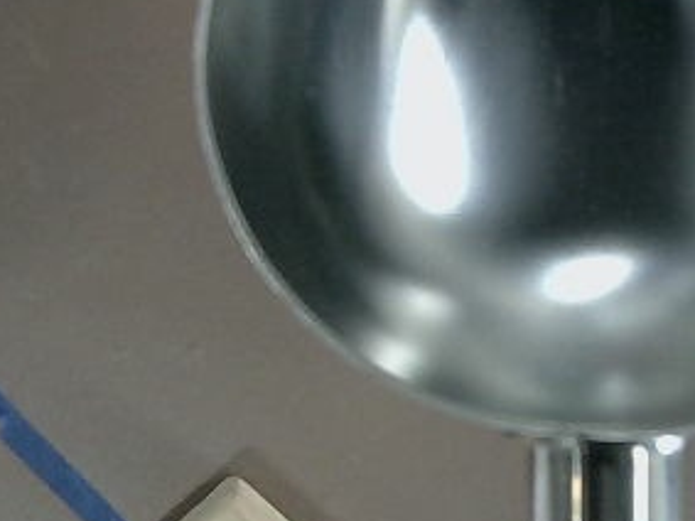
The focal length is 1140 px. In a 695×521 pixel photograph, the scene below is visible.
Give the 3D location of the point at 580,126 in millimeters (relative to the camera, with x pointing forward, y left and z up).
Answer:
(122, -25, 15)

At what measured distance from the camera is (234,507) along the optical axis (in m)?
0.35

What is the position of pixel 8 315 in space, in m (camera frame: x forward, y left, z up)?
(0.356, 0.100, -0.017)

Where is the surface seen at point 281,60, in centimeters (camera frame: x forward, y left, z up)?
(13.3, 0.7, 2.3)

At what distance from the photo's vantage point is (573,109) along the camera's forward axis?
122 millimetres

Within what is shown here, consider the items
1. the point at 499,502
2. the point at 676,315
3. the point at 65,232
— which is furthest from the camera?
the point at 499,502

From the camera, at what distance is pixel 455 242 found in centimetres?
12.5

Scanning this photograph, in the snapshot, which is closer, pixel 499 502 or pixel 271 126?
pixel 271 126

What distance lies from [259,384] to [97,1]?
122 mm

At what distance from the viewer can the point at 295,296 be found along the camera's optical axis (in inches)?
5.27

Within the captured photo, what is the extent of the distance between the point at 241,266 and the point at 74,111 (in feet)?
0.21

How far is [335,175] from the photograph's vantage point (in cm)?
13.0

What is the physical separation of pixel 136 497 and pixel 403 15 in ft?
0.90

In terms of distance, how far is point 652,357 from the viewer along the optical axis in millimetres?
119

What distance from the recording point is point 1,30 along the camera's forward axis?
337 mm

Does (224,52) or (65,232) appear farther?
(65,232)

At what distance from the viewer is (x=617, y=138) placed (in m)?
0.12

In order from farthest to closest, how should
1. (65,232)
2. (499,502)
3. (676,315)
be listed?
(499,502)
(65,232)
(676,315)

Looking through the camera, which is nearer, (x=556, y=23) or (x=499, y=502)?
(x=556, y=23)

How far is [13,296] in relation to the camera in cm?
35.4

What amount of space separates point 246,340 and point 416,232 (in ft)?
0.78

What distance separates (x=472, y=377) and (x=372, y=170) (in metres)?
0.03

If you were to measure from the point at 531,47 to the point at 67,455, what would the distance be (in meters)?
0.28
